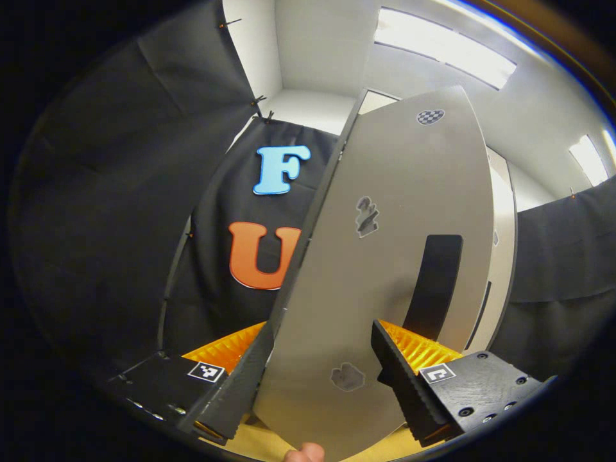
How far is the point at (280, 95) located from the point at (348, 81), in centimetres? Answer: Approximately 68.3cm
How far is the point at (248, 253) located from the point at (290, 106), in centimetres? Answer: Approximately 157.1cm
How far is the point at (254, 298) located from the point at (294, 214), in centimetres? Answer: Approximately 36.5cm
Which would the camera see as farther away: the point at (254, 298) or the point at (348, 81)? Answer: The point at (348, 81)
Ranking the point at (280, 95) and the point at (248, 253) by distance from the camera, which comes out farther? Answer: The point at (280, 95)
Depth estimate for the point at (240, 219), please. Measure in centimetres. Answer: Approximately 71.5cm
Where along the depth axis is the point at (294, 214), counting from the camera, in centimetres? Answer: Approximately 72.3cm
